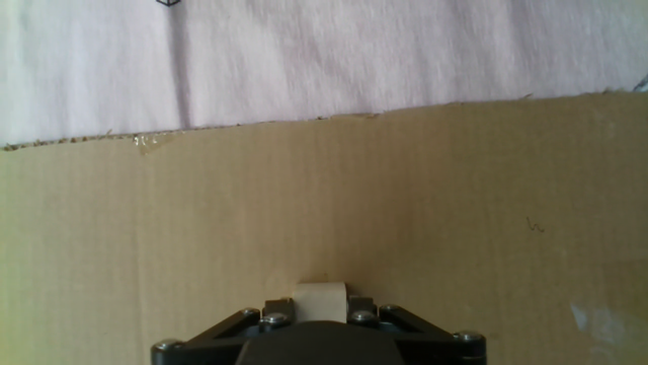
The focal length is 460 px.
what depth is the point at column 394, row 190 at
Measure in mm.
292 mm or so.

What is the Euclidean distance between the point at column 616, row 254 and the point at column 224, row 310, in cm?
It comes to 24.7 cm.

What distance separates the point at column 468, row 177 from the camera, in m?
Roughly 0.293 m.

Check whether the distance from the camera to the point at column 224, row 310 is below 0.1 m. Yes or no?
No.

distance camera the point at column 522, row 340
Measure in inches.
11.1 in, roughly.

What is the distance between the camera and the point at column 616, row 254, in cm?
28.8 cm, roughly.

